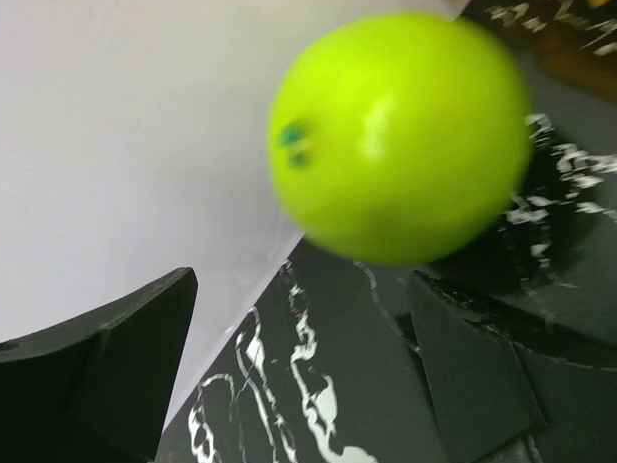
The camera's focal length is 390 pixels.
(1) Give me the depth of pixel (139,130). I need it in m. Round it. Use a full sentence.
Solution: The z-distance from the camera to pixel (139,130) is 0.15 m.
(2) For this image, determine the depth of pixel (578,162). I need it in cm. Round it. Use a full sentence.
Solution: Pixel (578,162) has a depth from the camera of 12 cm.
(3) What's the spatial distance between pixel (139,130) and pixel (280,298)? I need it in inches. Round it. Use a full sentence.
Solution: Taking depth into account, pixel (139,130) and pixel (280,298) are 4 in apart.
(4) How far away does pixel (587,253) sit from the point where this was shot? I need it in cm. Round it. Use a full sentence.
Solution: In this image, the depth of pixel (587,253) is roughly 11 cm.
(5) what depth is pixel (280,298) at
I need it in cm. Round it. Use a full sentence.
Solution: Seen from the camera, pixel (280,298) lies at a depth of 22 cm.
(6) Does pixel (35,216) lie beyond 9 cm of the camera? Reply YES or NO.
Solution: YES.
